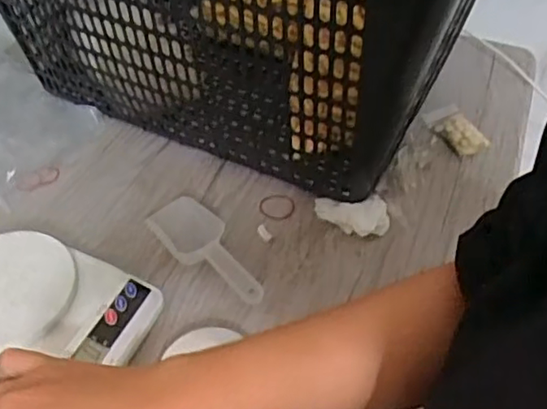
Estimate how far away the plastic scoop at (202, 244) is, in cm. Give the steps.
Endpoints: (163, 206), (260, 302)
Physical span ≈ 12.7 cm
Span in pixels = √((260 − 163)² + (302 − 206)²) = 136 px
Focal length ≈ 600 px
Depth = focal length × physical span / span in pixels = 600 × 12.7 / 136 = 56.0 cm
